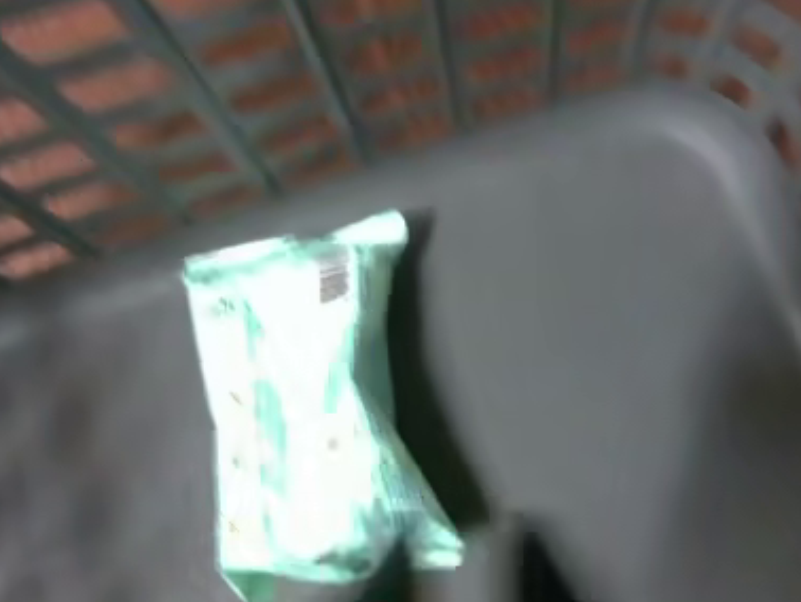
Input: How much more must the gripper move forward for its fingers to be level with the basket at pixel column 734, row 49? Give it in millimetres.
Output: Still 171 mm.
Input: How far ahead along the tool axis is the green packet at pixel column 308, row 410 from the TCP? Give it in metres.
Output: About 0.119 m.
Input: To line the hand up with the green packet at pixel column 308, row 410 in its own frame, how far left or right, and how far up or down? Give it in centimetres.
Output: Move the gripper 5.0 cm to the left and 6.0 cm down.
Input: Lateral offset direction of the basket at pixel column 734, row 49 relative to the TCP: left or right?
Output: Right, no doubt.
